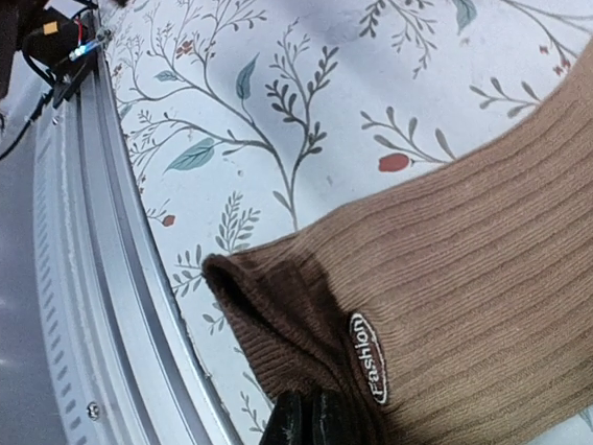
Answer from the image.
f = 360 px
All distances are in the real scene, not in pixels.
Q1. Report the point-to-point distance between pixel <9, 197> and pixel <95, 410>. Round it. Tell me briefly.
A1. Roughly 12 in.

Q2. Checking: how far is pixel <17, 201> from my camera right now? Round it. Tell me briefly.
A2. Looks like 12 in.

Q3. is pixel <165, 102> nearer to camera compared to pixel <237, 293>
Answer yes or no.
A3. No.

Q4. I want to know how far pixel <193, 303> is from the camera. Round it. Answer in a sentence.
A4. Its depth is about 5 in.

